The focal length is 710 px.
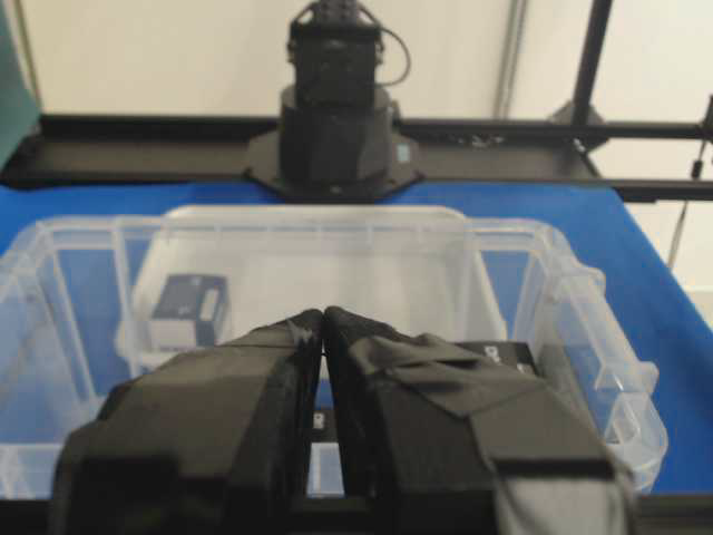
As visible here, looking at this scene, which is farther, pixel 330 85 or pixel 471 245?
pixel 330 85

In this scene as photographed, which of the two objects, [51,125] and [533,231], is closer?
[533,231]

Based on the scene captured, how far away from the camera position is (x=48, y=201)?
72.0cm

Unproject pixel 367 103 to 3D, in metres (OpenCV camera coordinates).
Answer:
(0.023, -0.155, 0.687)

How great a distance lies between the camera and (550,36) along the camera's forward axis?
1.309 metres

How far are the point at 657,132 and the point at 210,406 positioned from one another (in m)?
0.988

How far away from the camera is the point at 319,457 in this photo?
0.288 meters

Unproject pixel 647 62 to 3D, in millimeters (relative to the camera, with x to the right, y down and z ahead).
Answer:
(584, -384, 1355)

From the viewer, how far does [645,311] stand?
587mm

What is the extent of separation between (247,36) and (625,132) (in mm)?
700

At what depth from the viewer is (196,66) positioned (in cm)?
132.9

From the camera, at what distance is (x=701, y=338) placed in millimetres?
558

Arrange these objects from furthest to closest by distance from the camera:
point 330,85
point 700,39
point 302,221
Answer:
point 700,39 > point 330,85 > point 302,221

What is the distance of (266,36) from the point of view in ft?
4.249

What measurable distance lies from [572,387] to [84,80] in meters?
1.237

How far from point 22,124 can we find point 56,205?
0.533 feet

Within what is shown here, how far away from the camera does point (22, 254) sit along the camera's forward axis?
37.2 centimetres

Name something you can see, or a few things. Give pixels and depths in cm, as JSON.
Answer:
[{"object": "case", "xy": [579, 323], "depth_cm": 35.3}]
